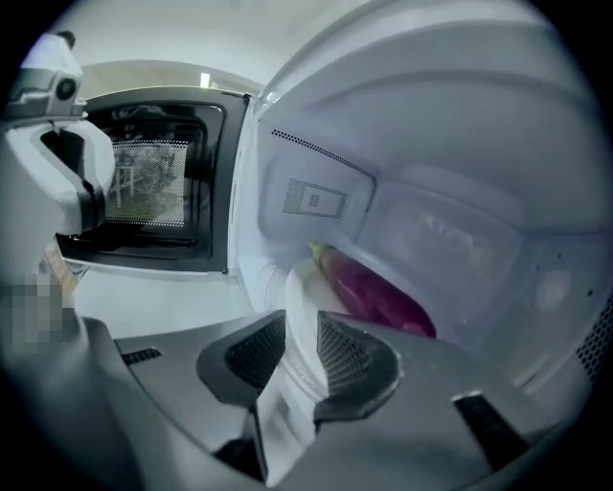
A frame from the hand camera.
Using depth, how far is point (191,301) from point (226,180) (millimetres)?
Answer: ~165 millimeters
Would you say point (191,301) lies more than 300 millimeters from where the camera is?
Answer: no
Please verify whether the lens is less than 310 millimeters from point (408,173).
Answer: yes
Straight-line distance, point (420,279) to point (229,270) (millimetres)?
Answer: ~323 millimeters
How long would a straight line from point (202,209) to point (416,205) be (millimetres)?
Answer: ~339 millimeters
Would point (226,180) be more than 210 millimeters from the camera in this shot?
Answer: no
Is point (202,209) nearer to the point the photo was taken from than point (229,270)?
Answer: yes
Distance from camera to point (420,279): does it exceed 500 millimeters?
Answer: no
